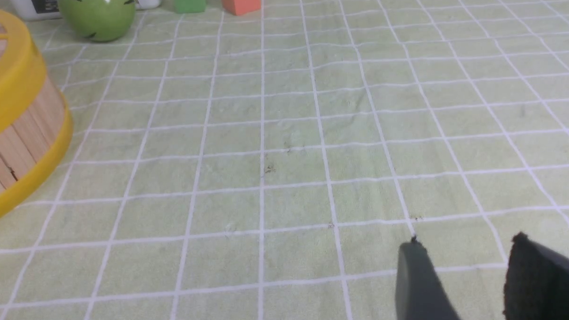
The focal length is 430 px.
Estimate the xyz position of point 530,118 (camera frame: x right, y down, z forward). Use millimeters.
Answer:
(200, -34, 344)

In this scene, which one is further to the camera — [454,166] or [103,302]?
[454,166]

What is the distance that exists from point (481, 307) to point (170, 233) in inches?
7.62

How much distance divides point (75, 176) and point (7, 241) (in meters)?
0.063

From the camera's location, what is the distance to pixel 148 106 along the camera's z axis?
1.291 feet

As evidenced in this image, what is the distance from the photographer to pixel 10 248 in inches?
11.20

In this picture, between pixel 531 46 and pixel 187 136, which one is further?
pixel 531 46

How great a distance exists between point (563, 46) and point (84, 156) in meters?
0.458

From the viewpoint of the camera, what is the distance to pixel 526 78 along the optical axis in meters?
0.386

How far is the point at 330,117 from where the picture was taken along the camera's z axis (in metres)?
0.364

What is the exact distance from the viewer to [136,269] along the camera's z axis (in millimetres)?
265

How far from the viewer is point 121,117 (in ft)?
1.255

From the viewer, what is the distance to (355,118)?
1.179ft

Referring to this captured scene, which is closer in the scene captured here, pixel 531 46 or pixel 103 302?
pixel 103 302

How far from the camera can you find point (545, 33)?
44.3 centimetres

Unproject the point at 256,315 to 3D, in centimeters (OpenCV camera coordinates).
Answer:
(-1.5, 8.6, 23.6)

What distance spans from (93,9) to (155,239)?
11.53 inches
